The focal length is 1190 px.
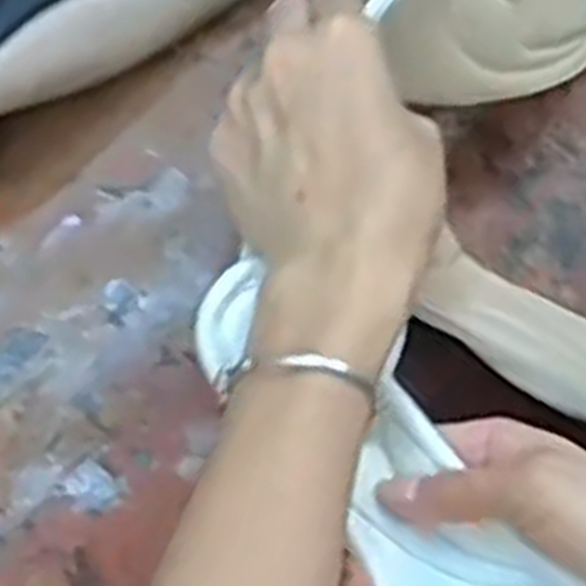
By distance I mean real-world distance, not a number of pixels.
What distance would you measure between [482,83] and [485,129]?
4.9 cm

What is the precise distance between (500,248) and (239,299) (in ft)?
0.484

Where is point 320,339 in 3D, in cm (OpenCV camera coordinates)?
(0.9, 1.4, 37.0)

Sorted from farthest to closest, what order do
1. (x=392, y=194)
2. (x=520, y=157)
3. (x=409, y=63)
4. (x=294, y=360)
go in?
(x=520, y=157) → (x=409, y=63) → (x=392, y=194) → (x=294, y=360)

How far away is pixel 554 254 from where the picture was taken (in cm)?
52.2

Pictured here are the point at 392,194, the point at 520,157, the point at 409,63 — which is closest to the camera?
the point at 392,194

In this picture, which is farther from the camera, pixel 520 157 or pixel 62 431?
pixel 520 157

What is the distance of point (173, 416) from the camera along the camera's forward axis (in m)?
0.485

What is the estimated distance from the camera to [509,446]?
42.2 cm

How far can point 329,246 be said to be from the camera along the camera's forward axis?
15.47 inches

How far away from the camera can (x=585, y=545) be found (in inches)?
15.35

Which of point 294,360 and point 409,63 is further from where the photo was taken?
point 409,63

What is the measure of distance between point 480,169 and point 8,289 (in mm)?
208

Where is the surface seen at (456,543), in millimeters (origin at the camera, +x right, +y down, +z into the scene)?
(58, 89, 421)

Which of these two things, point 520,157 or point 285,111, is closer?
point 285,111

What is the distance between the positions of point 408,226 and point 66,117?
192mm

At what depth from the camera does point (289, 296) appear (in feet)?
1.275

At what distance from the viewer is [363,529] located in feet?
1.377

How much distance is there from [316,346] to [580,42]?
215 millimetres

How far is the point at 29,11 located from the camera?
47.6cm

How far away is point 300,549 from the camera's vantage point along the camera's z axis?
0.340m

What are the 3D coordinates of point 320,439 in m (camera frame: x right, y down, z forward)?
(0.008, 0.044, 0.357)

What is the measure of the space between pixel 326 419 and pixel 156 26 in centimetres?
21.9
